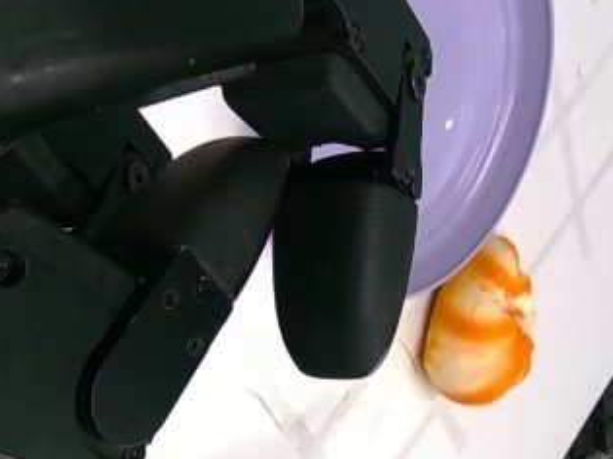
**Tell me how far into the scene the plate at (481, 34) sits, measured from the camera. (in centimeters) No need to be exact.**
~42 cm

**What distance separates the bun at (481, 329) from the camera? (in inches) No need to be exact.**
~18 in

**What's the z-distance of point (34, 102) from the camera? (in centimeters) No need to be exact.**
~7 cm

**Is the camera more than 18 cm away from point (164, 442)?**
yes

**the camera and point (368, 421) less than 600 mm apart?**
yes

